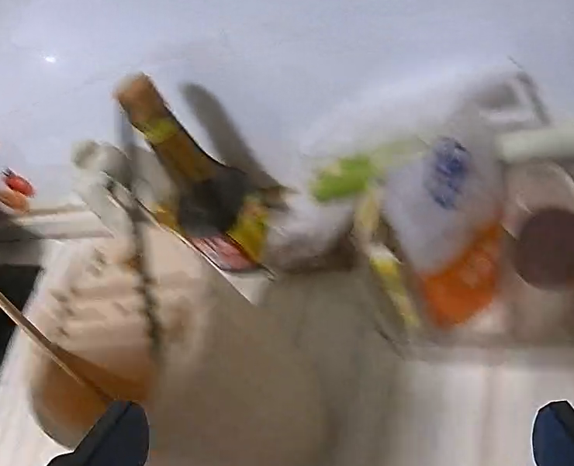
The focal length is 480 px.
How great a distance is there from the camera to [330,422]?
37.7 centimetres

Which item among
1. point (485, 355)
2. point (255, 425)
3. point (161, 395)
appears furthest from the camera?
point (485, 355)

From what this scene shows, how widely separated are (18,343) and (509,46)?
67.3 centimetres

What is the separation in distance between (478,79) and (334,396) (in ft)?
0.91

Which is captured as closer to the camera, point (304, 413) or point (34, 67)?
point (304, 413)

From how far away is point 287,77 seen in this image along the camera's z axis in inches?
14.57

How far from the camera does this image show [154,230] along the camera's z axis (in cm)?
29.3

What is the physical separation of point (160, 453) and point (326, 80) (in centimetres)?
28.7

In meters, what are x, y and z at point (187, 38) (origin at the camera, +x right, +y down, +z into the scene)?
(-0.083, -0.156, 0.359)

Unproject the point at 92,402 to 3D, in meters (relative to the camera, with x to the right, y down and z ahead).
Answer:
(-0.124, 0.103, 0.271)

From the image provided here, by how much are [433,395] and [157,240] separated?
0.24m

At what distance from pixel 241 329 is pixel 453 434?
7.67 inches

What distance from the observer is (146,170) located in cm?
48.4

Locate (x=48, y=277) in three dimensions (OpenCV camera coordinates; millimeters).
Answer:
(-354, 58, 647)

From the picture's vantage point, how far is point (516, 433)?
31.3 cm

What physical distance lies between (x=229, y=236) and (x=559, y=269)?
283mm

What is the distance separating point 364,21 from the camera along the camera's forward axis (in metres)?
0.31

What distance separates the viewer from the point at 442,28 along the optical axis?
293 mm

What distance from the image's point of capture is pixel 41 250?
69.4 centimetres

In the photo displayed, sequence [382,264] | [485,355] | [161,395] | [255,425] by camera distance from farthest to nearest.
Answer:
[485,355]
[382,264]
[255,425]
[161,395]

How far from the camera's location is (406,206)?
0.27m

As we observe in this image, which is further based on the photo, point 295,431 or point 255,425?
point 295,431

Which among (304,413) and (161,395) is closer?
(161,395)
